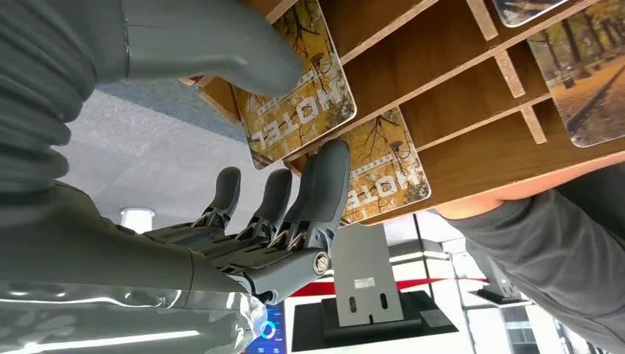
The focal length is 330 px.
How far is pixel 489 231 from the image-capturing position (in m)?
0.40

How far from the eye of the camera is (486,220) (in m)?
0.39

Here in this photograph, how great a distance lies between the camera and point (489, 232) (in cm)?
39.7
